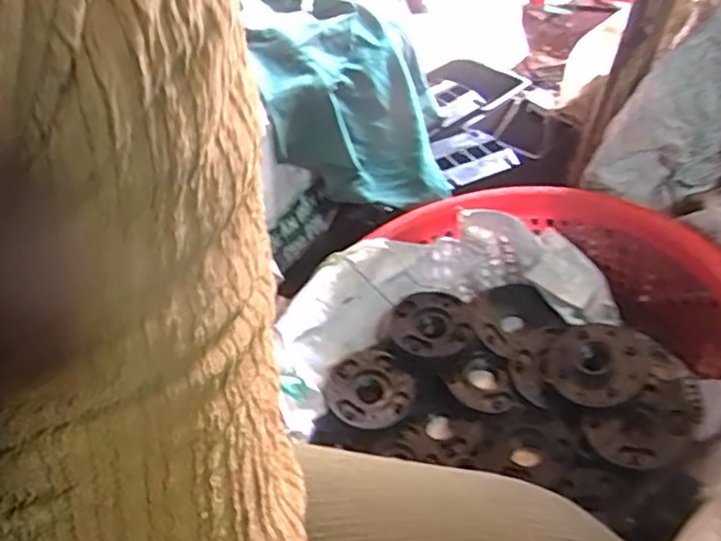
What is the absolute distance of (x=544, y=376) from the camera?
733 millimetres

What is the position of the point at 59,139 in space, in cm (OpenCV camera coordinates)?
(-5.6, -2.4, 12.5)

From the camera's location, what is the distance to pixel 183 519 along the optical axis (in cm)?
18.0

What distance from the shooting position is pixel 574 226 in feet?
2.396

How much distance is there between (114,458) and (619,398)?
0.621 metres

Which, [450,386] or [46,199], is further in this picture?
[450,386]

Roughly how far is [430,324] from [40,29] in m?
0.693

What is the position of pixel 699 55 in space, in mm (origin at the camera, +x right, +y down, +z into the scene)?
(310, -196, 607)

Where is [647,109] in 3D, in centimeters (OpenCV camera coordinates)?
(29.1, -16.3, 67.3)

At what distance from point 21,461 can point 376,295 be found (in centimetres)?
63.9

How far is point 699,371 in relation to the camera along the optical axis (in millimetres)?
680

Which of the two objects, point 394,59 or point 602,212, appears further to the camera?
point 394,59

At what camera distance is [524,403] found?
74.3 cm

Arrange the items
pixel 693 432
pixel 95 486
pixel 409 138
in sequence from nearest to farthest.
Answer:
pixel 95 486 < pixel 693 432 < pixel 409 138

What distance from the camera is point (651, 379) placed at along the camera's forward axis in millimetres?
709

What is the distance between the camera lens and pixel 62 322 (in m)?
0.144

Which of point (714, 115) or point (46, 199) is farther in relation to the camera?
point (714, 115)

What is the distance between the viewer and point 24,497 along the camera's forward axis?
17.3 centimetres

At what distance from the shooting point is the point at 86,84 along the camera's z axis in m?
0.123

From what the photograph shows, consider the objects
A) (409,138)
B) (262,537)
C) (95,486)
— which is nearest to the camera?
(95,486)

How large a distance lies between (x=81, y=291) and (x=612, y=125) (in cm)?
64.9

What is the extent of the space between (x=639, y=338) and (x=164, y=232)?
0.688 metres

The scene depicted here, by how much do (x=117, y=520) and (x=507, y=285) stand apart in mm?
689
